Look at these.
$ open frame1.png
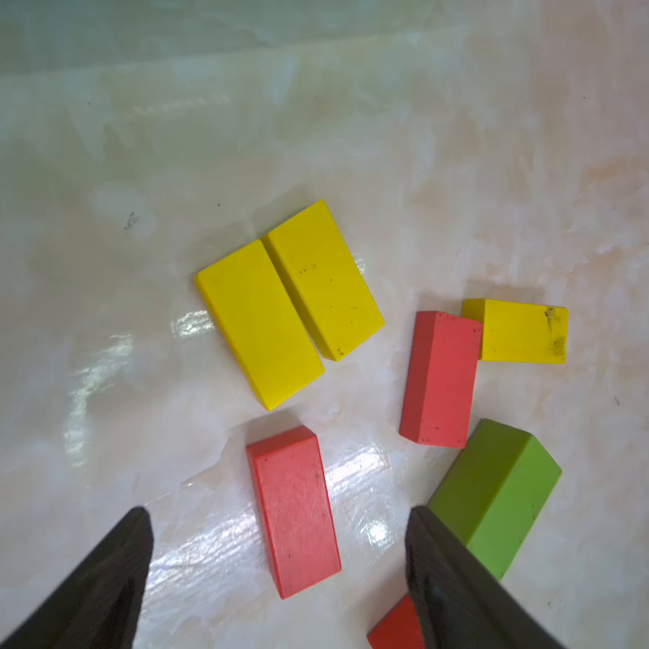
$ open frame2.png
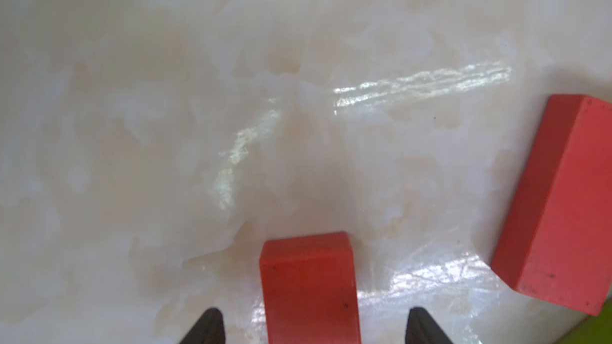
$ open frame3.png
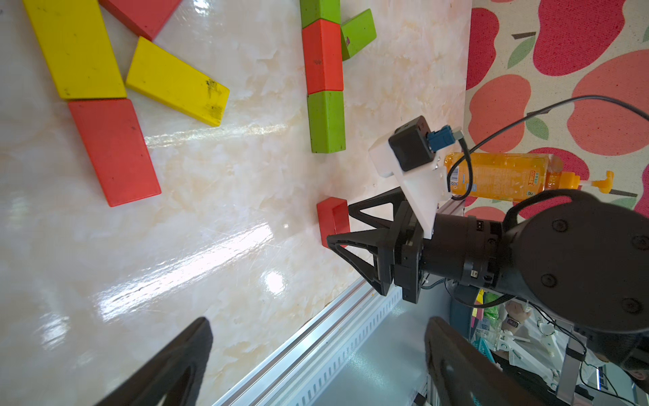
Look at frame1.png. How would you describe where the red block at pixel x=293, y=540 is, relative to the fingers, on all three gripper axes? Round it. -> To get to the red block at pixel x=293, y=540: 0 inches to the right, 2 inches down and 1 inch forward.
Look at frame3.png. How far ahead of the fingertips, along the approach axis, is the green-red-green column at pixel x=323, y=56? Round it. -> Something like 8 inches.
